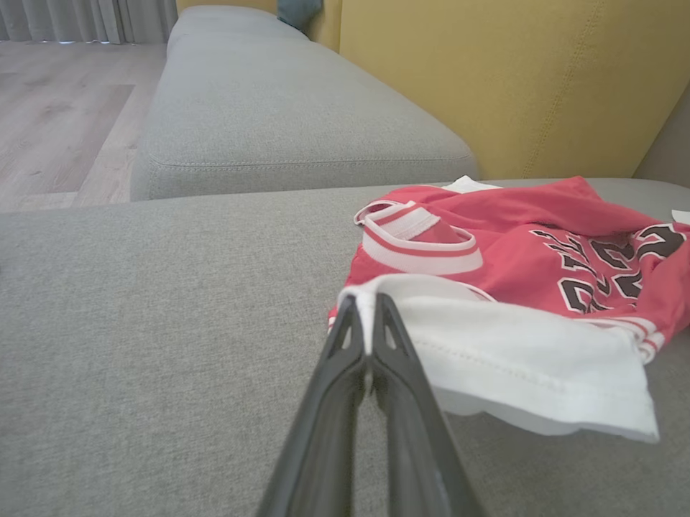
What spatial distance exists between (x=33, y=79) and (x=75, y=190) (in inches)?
56.52

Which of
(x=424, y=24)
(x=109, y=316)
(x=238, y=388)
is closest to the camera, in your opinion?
(x=238, y=388)

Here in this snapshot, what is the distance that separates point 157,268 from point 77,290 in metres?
0.04

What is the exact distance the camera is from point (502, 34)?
58.8 cm

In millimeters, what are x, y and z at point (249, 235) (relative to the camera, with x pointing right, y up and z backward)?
(-73, 17, -277)

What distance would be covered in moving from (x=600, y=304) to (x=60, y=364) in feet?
0.99

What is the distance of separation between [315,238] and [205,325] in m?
0.11

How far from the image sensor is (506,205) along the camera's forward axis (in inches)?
10.67

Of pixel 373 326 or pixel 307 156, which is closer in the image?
pixel 373 326

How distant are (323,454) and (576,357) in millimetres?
97

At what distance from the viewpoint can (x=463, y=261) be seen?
0.20 m

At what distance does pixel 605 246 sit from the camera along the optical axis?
10.24 inches

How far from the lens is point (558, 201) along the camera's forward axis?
263 mm

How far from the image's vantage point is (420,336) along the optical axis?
0.351 ft

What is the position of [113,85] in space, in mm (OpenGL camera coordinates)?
(-1205, 903, -1895)

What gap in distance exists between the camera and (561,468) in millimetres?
147

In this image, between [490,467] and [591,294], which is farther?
[591,294]

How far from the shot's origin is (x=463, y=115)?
700 millimetres

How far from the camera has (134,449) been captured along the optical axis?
145mm

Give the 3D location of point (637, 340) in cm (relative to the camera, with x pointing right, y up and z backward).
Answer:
(11.4, -3.2, -12.6)

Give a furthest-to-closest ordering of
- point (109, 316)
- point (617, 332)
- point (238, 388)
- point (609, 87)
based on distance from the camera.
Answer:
point (609, 87) > point (109, 316) > point (238, 388) > point (617, 332)

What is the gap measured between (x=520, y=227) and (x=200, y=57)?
0.91 m

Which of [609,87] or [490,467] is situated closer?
[490,467]
